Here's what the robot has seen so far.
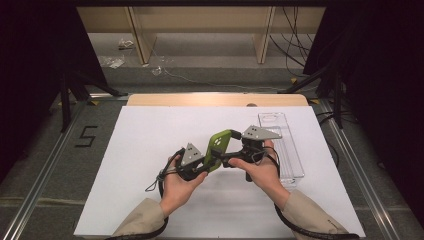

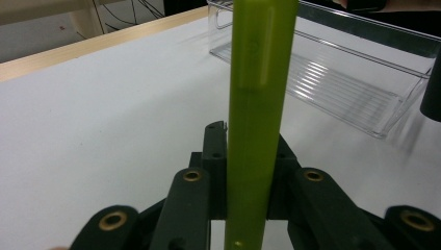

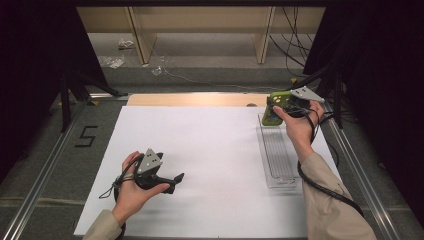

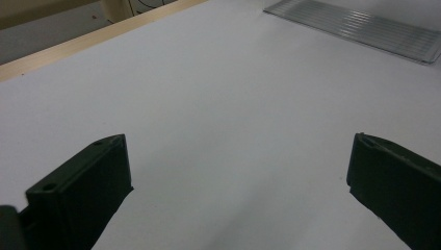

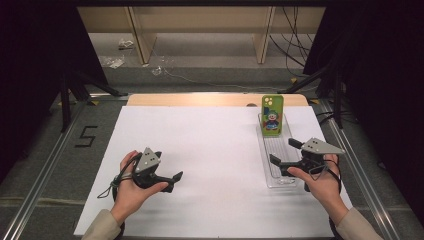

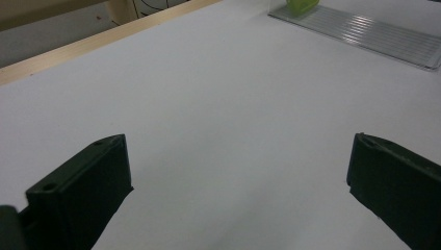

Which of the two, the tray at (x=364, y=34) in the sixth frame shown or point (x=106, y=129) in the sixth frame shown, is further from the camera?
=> The tray at (x=364, y=34) in the sixth frame shown
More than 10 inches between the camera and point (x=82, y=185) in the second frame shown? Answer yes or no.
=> No
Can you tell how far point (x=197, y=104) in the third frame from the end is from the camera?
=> ~9.5 inches
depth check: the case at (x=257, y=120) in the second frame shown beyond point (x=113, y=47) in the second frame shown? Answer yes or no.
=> No
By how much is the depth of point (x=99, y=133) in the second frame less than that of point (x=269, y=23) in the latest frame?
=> 6.0 inches
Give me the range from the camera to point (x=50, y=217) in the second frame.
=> ~6.4 inches
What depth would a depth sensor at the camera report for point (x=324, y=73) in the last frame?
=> ~11.1 inches
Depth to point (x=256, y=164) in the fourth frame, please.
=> ~7.6 inches
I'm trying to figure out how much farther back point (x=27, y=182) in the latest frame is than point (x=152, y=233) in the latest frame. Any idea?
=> ~1.0 inches
